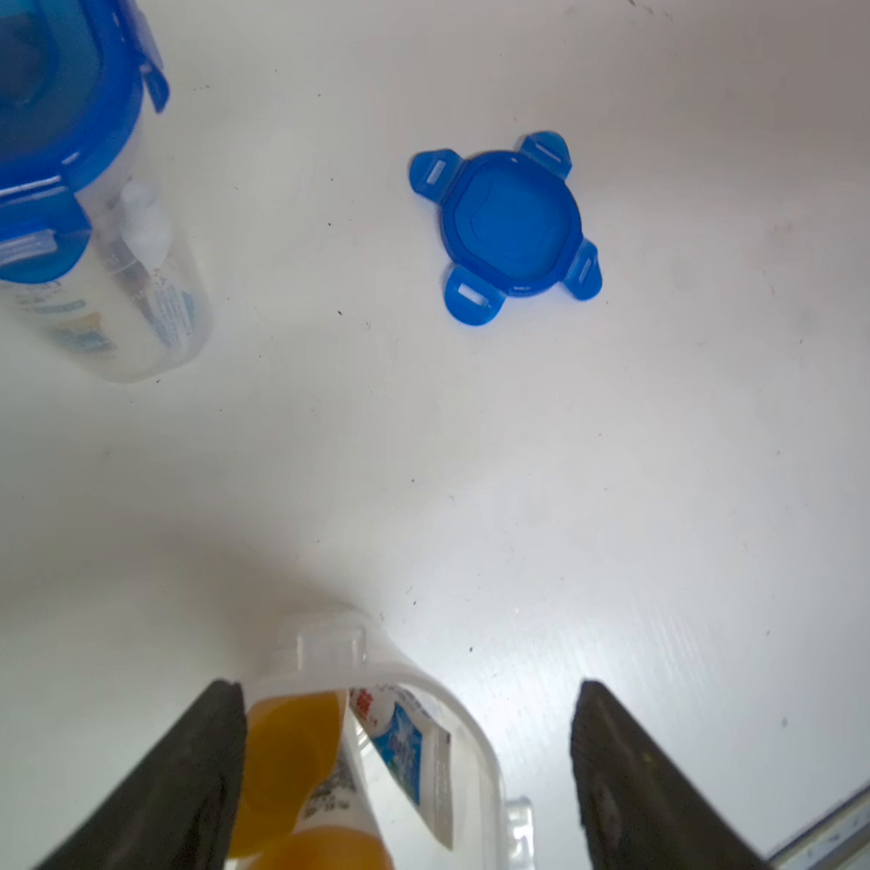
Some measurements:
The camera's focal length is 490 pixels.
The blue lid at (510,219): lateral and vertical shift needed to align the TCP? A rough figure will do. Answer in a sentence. The planar move that aligns the end effector with the blue lid at (510,219) is 6 centimeters right and 6 centimeters up.
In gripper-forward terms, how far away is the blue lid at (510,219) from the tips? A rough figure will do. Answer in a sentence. Only counting the approach direction, the blue lid at (510,219) is forward of the fingertip plane by 24 centimeters.
